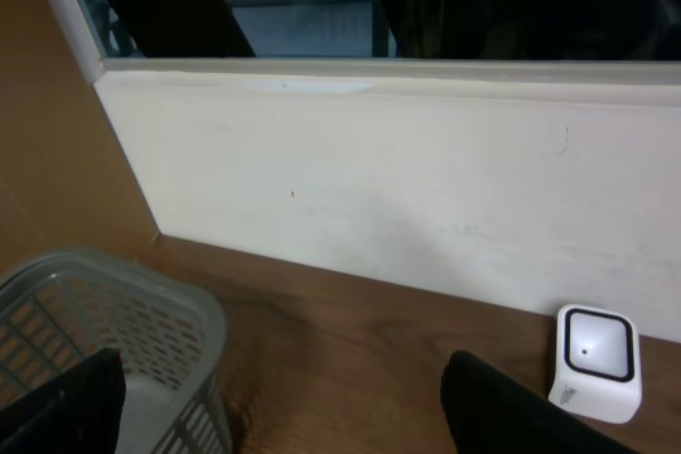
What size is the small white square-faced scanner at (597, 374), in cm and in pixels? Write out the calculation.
True size ≈ 13.8 cm
Edge pixels: (593, 418), (603, 310)
Size in pixels = √((603 - 593)² + (418 - 310)²) = 108 px
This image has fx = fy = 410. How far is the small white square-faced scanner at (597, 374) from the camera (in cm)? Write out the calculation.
Distance = focal length × true size / size in pixels = 410 × 13.8 / 108 = 52.4 cm
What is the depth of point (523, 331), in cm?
63.4
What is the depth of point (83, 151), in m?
0.716
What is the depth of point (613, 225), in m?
0.510
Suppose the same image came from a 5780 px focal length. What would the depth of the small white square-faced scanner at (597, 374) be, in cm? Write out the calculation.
Distance = focal length × true size / size in pixels = 5780 × 13.8 / 108 = 738.6 cm
